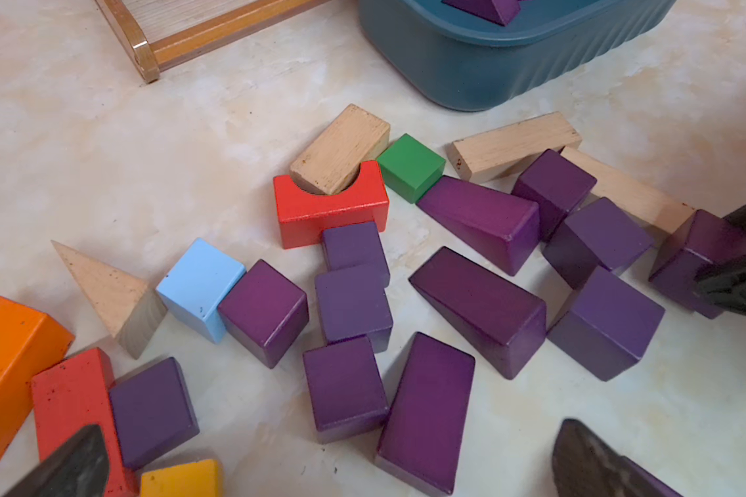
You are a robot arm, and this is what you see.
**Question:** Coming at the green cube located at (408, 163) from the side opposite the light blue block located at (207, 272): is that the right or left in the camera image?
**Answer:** right

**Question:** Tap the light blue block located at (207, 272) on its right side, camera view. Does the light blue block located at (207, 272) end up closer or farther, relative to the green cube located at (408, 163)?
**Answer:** farther

